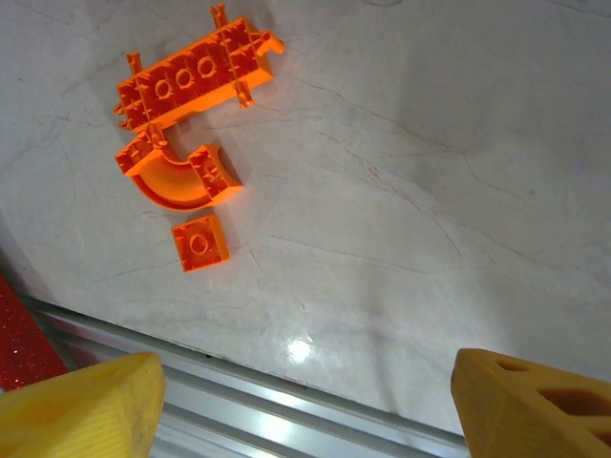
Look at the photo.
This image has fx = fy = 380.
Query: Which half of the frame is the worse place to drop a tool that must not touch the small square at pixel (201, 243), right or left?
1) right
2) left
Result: 2
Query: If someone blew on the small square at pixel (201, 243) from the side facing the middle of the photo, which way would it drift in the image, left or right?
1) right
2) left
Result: 2
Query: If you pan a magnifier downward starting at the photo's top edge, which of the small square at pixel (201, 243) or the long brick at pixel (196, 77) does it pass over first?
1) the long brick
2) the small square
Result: 1
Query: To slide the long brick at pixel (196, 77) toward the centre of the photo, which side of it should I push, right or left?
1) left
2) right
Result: 1
